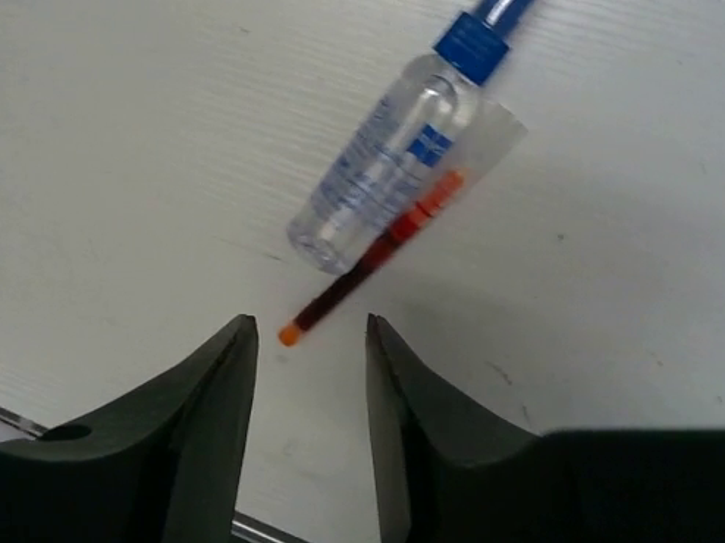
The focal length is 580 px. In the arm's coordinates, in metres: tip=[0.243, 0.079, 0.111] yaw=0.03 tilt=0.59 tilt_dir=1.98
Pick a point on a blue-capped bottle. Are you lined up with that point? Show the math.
Blue-capped bottle: at (430, 104)
Going straight down, the gripper lands at: (373, 231)
Offset right in the image: about 0.021 m
Offset up in the image: about 0.050 m
Image right, in the arm's axes = (cos(yaw), sin(yaw)) = (cos(0.03), sin(0.03)) = (1.000, 0.030)
Image up, in the arm's axes = (-sin(yaw), cos(yaw)) = (-0.030, 1.000)
Move = offset right * image right + offset up * image up = 0.021 * (1.000, 0.030) + 0.050 * (-0.030, 1.000) = (0.019, 0.051) m
Goal = tip + move = (0.243, 0.079) + (0.019, 0.051) = (0.262, 0.130) m
Distance to move = sqrt(0.019^2 + 0.051^2) = 0.054 m
Lined up (within 0.02 m)? 0.054 >= 0.02, so no
